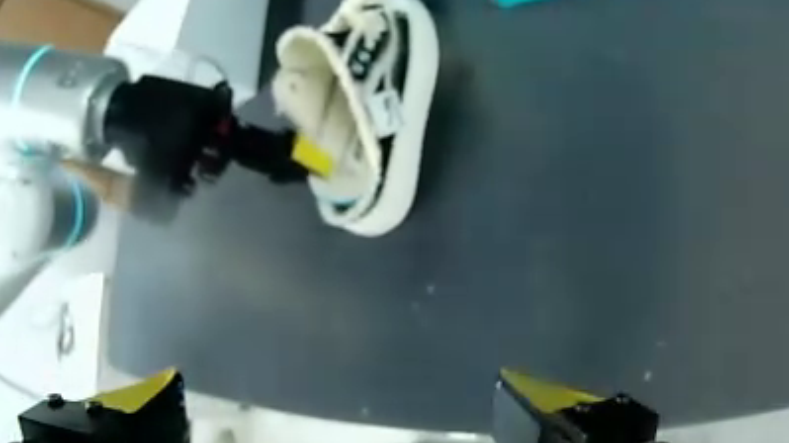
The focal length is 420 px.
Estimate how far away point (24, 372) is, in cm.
112.4
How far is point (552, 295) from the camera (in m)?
0.266
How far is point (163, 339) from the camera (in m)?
0.560
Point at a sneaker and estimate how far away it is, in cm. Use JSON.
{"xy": [354, 82], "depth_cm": 31.1}
